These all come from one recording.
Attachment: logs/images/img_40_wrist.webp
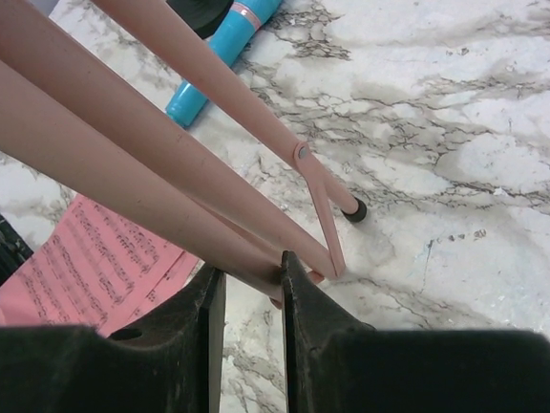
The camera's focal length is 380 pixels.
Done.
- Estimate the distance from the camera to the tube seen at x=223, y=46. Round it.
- The distance between the lens and the tube seen at x=223, y=46 is 16 inches.
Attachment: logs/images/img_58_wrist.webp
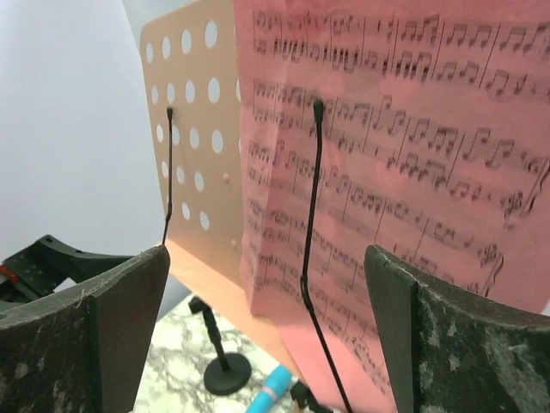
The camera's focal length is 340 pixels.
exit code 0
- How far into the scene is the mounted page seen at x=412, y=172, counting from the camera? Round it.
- Looking through the camera, the mounted page seen at x=412, y=172 is about 6 inches away.
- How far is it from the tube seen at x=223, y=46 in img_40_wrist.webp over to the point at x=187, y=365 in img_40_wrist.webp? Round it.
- The straight-line distance between the tube seen at x=223, y=46 in img_40_wrist.webp and the point at x=187, y=365 in img_40_wrist.webp is 16 inches.
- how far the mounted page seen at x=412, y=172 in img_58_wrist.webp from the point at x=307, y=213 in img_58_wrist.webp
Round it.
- Between the mounted page seen at x=412, y=172 in img_58_wrist.webp and the point at x=307, y=213 in img_58_wrist.webp, the distance is 3 inches.
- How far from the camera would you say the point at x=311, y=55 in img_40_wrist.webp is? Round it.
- Looking through the camera, the point at x=311, y=55 in img_40_wrist.webp is about 16 inches away.
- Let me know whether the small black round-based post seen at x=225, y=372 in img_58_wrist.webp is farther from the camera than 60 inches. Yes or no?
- no
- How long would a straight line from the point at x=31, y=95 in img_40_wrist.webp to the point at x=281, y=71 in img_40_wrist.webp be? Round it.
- The point at x=31, y=95 in img_40_wrist.webp and the point at x=281, y=71 in img_40_wrist.webp are 14 inches apart.
